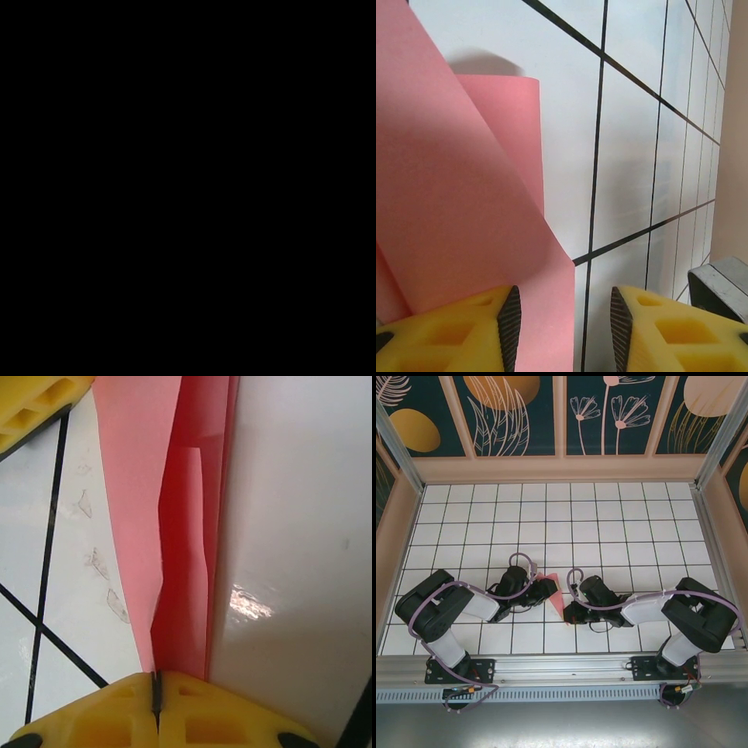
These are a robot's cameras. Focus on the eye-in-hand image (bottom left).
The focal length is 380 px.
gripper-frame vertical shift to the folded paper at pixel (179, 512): Up: 4.4 cm
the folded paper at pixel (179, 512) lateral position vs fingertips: Right: 0.4 cm
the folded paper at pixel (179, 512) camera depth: 8.3 cm
